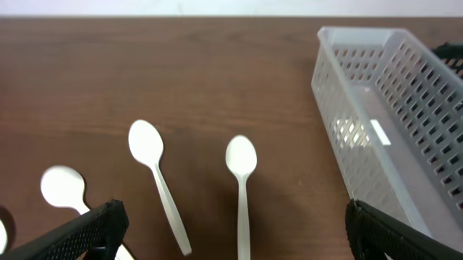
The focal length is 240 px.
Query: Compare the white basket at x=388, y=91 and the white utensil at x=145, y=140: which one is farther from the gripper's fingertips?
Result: white basket
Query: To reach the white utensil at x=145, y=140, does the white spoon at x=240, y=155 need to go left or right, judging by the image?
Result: left
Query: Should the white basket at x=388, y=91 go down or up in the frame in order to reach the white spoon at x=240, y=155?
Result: down
